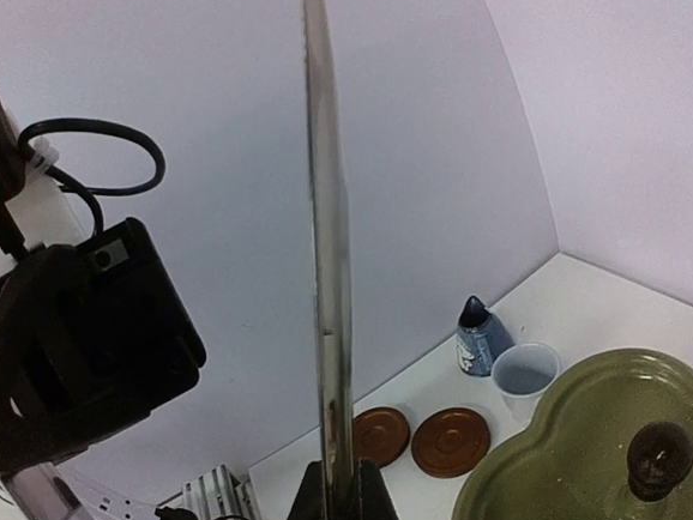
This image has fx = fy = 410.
The vector from the bluish cup seen at <524, 369> to the spot at pixel <530, 138> has a length of 41 centimeters.
The scene depth at the bluish cup seen at <524, 369> is 49 centimeters.
The scene depth at the spot at pixel <522, 425> is 48 centimeters.
A straight line from the spot at pixel <94, 74> to the spot at pixel <452, 107> would be 50 centimeters long.
